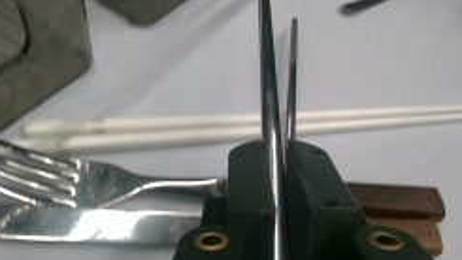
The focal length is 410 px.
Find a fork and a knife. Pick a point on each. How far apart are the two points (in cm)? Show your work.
Fork: at (42, 179), depth ≈ 17.1 cm
Knife: at (27, 223), depth ≈ 15.9 cm
Difference across the image ≈ 1.6 cm
Depth difference = 17.1 − 15.9 = 1.2 cm
Total distance = √(difference across the image² + depth difference²) = √(1.6² + 1.2²) = 2.0 cm
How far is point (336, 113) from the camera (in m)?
0.220
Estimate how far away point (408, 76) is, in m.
0.251
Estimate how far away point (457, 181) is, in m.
0.211
